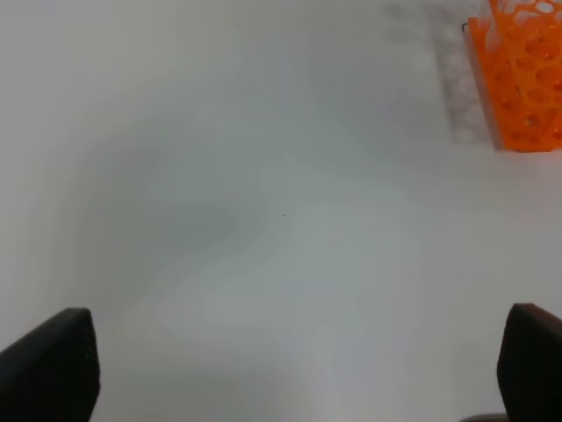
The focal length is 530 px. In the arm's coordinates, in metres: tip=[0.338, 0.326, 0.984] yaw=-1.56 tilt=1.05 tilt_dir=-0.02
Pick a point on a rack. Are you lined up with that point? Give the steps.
Rack: pixel (522, 79)
Spot straight below the gripper: below the picture
Gap right in the picture ≈ 0.206 m
Gap up in the picture ≈ 0.305 m
Picture right, in the arm's axes = (cos(yaw), sin(yaw)) = (cos(-1.56), sin(-1.56)) = (0.011, -1.000)
Picture up, in the arm's axes = (-sin(yaw), cos(yaw)) = (1.000, 0.011)
Move = gap right · picture right + gap up · picture up = 0.206 · (0.011, -1.000) + 0.305 · (1.000, 0.011) = (0.307, -0.203) m
Target = tip + move = (0.338, 0.326) + (0.307, -0.203) = (0.645, 0.123) m
Length of the move = √(0.307² + (-0.203)²) = 0.368 m
Lined up (within 0.02 m)? 0.368 ≥ 0.02, so no
